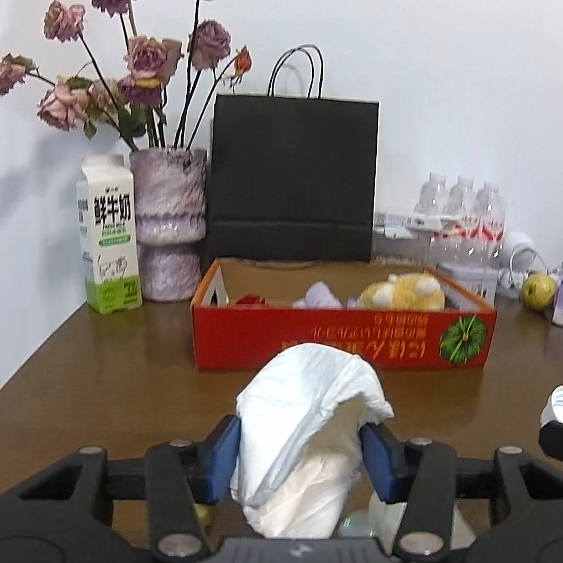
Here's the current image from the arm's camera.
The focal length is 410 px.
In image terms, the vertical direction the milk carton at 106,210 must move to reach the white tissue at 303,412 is down.
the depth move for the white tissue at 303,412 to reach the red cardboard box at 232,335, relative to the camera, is farther
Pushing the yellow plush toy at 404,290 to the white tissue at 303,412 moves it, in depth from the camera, closer
